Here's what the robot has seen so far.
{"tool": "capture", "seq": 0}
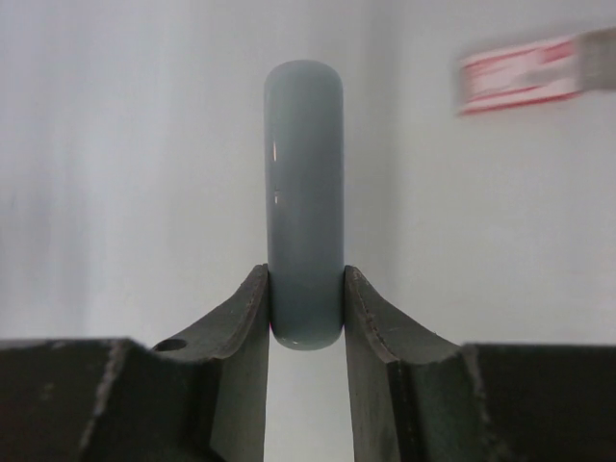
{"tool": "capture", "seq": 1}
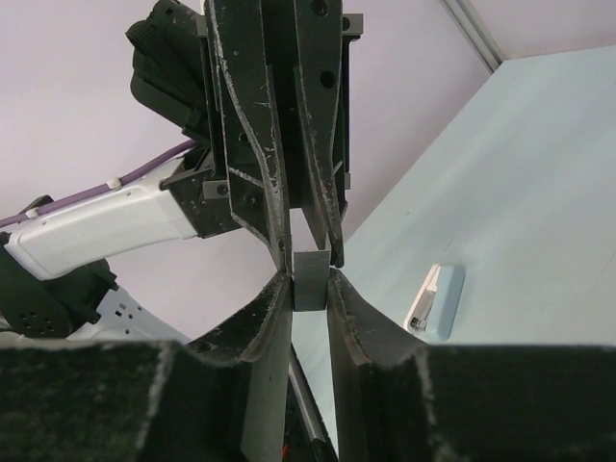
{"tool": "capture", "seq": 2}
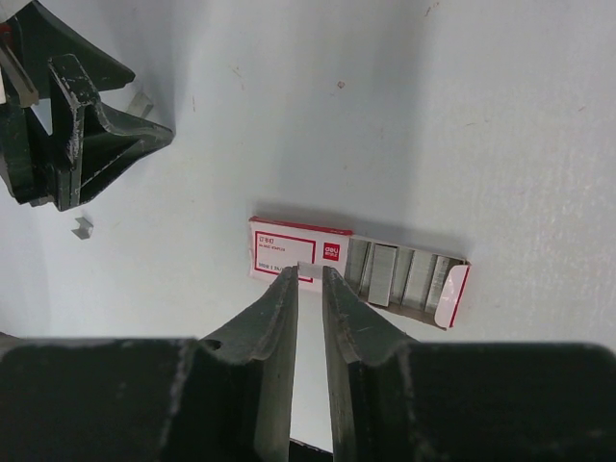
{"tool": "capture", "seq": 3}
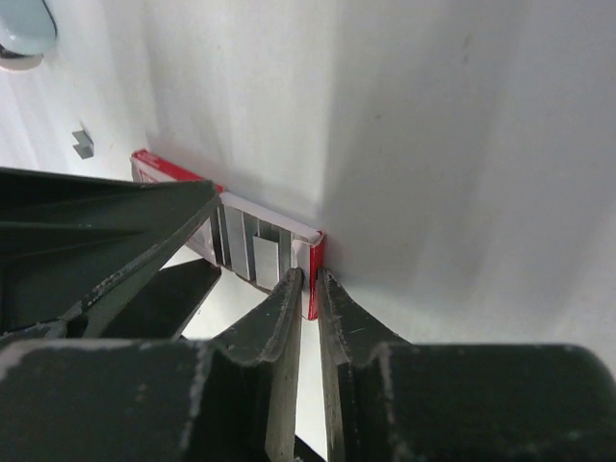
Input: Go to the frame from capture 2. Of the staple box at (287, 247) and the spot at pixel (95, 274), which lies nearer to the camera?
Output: The staple box at (287, 247).
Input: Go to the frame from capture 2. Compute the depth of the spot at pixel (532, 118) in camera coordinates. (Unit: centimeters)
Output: Approximately 17.6 centimeters.
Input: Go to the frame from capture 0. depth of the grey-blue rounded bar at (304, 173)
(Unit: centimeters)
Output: Approximately 13.1 centimeters.
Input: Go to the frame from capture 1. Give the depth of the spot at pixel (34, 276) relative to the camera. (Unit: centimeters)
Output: Approximately 37.8 centimeters.
